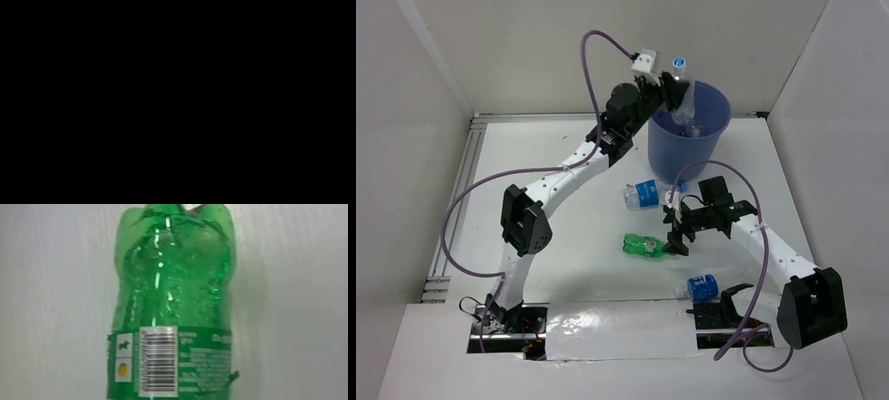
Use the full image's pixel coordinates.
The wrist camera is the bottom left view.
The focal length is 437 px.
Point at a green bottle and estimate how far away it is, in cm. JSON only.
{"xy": [169, 370], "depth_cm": 18.8}
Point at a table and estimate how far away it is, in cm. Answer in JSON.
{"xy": [322, 236], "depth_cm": 24.3}
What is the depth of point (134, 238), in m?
0.204
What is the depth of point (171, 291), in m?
0.195
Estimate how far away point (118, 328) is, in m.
0.202
